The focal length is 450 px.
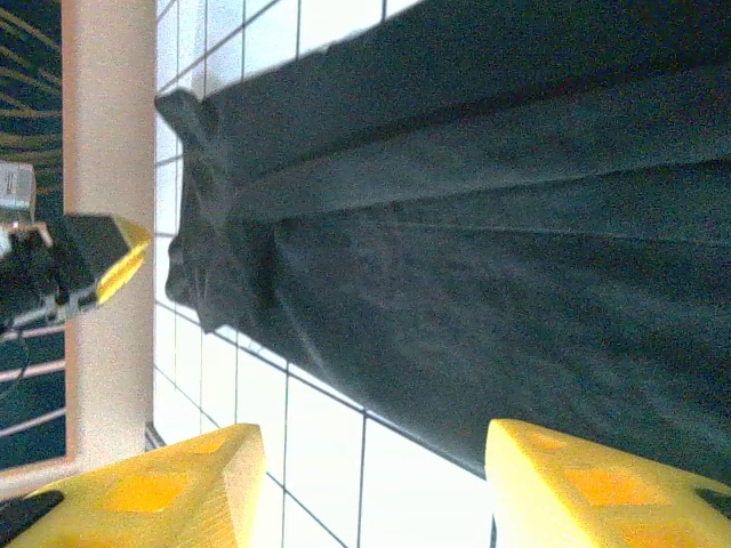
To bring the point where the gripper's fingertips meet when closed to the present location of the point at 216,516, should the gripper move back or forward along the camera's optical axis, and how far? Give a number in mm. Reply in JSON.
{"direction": "back", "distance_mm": 25}

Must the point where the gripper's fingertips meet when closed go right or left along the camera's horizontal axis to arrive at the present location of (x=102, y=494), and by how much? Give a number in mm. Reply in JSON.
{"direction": "left", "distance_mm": 40}

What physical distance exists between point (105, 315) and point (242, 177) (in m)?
0.43

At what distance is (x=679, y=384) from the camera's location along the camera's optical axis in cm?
14.7

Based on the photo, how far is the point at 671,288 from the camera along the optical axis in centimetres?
15.0

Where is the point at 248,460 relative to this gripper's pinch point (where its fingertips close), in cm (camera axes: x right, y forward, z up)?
(-2.4, -0.9, 0.1)

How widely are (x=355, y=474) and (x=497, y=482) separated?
22.8 cm

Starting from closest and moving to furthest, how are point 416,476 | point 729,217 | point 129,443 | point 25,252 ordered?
point 729,217
point 416,476
point 25,252
point 129,443

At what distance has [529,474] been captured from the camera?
0.07 meters

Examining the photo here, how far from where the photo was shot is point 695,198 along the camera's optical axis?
0.475 ft

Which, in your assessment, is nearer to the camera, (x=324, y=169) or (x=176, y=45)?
(x=324, y=169)

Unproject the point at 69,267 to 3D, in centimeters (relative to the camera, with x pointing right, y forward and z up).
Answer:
(-23.7, 35.8, 0.9)

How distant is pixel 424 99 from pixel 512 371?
0.14 metres

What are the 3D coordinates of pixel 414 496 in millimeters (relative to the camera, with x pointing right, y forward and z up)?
(27, 251, -121)

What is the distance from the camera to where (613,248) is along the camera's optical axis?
0.16 meters

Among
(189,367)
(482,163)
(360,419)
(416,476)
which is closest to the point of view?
(482,163)

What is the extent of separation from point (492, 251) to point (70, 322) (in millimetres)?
673

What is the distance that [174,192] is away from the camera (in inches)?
23.24

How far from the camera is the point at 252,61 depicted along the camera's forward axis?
0.40 meters

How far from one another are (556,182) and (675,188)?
0.137ft

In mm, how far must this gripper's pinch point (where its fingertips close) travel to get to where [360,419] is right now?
203

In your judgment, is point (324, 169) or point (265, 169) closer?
point (324, 169)

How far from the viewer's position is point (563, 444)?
7.7 centimetres

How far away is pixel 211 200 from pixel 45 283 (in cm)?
15.5

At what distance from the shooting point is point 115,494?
0.219 feet

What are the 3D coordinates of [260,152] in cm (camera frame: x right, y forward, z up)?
(-8.7, 37.7, 10.6)
